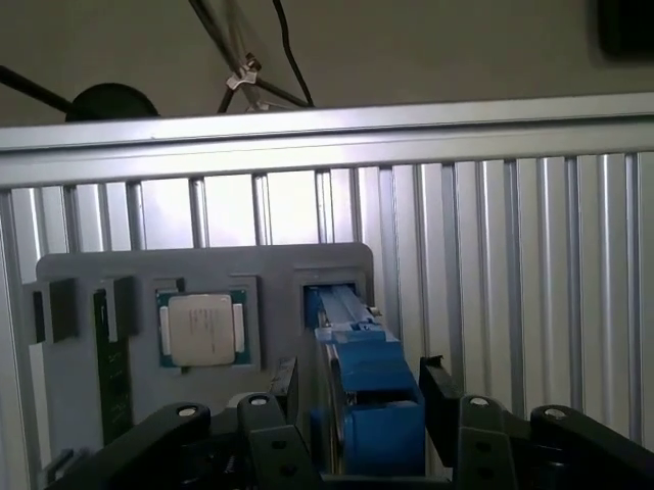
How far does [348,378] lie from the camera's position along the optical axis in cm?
11.2

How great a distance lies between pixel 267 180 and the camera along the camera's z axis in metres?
0.25

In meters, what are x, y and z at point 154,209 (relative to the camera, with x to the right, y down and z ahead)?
(-0.106, -0.025, 0.250)

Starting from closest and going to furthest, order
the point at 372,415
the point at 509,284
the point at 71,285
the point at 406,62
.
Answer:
the point at 372,415 → the point at 71,285 → the point at 509,284 → the point at 406,62

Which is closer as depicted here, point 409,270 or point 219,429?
point 219,429

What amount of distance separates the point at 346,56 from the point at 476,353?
38.12 inches

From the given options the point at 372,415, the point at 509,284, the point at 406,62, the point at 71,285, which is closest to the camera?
the point at 372,415

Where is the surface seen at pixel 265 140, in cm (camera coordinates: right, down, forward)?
(-3.8, -6.9, 25.2)

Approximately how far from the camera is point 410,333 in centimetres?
25.8

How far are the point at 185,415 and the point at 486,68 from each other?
1175 mm

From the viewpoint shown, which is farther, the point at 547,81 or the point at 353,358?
the point at 547,81

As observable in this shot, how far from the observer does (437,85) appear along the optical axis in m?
1.05

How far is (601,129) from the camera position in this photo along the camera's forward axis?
0.855ft

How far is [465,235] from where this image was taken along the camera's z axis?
0.26 meters

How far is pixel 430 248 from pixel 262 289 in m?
0.11

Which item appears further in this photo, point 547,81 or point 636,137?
point 547,81

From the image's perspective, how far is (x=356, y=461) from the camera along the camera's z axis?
102mm

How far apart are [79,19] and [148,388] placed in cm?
116.6

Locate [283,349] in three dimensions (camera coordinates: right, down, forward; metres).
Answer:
(-0.026, 0.060, 0.247)

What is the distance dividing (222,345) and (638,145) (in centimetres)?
29.2

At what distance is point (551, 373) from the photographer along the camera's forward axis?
0.26 m

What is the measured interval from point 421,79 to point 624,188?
0.89 metres

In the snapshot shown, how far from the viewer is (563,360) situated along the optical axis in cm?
26.2
